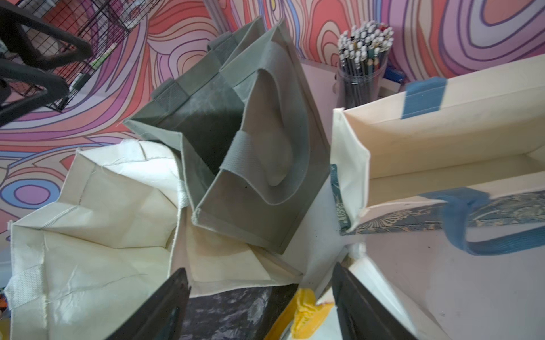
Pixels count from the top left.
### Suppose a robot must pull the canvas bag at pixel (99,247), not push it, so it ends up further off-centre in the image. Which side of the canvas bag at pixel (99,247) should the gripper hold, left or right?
left

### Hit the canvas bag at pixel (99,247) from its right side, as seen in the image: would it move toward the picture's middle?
no

